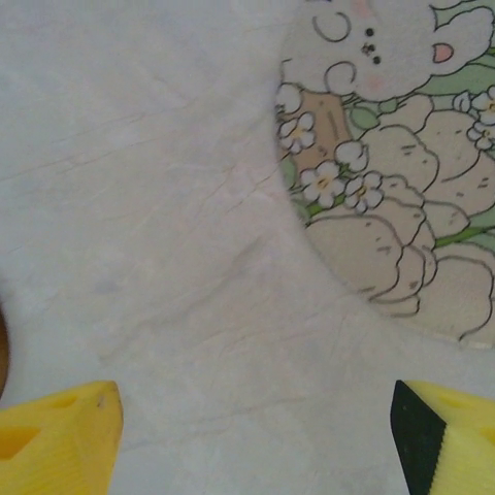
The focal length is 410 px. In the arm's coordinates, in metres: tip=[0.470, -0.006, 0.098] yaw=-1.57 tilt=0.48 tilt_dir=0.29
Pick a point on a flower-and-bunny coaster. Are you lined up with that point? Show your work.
Flower-and-bunny coaster: pixel (441, 186)
Where the gripper would land: (285, 331)
Gap right in the image ≈ 0.063 m
Gap up in the image ≈ 0.058 m
Image right, in the arm's axes = (cos(yaw), sin(yaw)) = (cos(-1.57), sin(-1.57)) = (0.001, -1.000)
Image up, in the arm's axes = (-sin(yaw), cos(yaw)) = (1.000, 0.001)
Move = gap right × image right + gap up × image up = 0.063 × (0.001, -1.000) + 0.058 × (1.000, 0.001) = (0.058, -0.063) m
New position = tip + move = (0.470, -0.006) + (0.058, -0.063) = (0.528, -0.069) m
Distance to move = √(0.058² + (-0.063)²) = 0.086 m
Lined up (within 0.02 m)? 0.086 ≥ 0.02, so no
